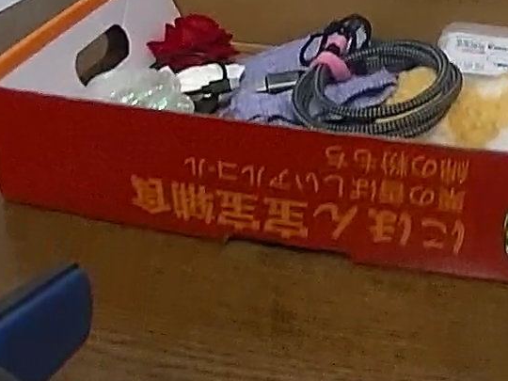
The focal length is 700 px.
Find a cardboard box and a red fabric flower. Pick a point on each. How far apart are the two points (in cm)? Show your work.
Cardboard box: pixel (370, 199), depth ≈ 29.3 cm
Red fabric flower: pixel (192, 42), depth ≈ 46.4 cm
Difference across the image ≈ 13.4 cm
Depth difference = 46.4 − 29.3 = 17.1 cm
Straight-line distance = √(difference across the image² + depth difference²) = √(13.4² + 17.1²) = 21.7 cm
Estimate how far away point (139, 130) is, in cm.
30.0
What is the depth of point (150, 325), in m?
0.275
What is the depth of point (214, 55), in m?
0.465
